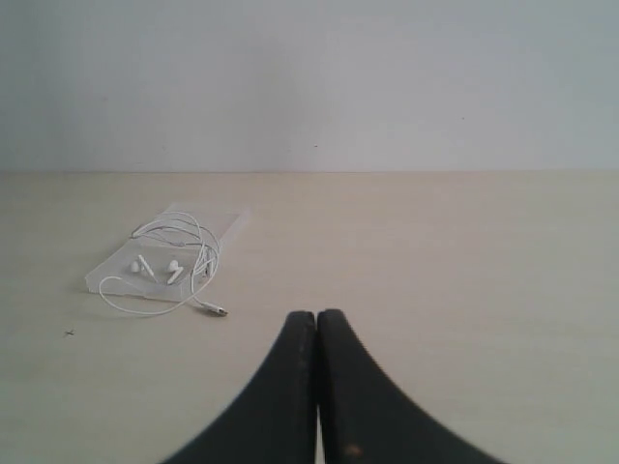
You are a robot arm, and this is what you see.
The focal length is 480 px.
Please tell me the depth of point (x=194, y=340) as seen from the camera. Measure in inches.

The depth is 16.5 inches.

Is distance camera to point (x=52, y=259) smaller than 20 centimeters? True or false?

false

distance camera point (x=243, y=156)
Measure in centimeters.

Its depth is about 74.6 centimeters.

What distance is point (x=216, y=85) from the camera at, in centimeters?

69.1 centimeters.

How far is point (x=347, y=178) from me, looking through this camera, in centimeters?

Looks like 70.5 centimeters.

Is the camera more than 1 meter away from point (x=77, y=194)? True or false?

false

